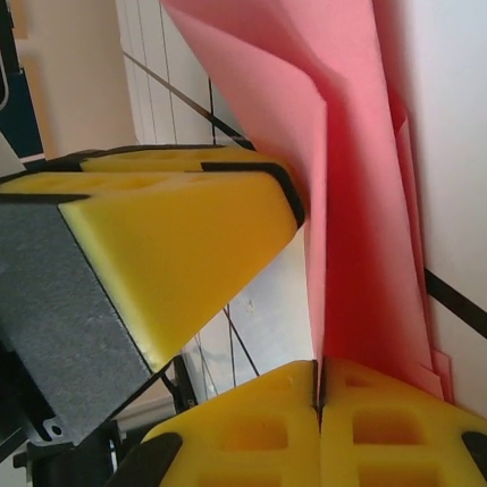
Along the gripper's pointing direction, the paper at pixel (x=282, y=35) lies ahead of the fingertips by 1.2 in.
